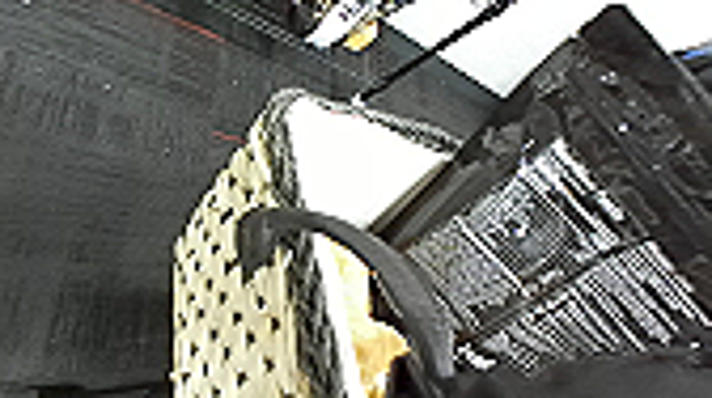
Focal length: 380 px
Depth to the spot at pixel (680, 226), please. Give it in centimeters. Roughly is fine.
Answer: Somewhere near 23 centimeters.
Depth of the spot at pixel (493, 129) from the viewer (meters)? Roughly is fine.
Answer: About 0.27 meters from the camera.
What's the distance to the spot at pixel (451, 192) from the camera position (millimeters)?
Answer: It's about 287 millimeters away.
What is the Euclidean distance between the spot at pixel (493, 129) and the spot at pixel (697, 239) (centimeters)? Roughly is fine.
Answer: It comes to 14 centimeters.
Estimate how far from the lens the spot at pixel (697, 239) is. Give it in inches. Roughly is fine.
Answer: Its depth is about 9 inches.
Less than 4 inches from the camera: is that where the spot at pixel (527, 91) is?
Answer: no
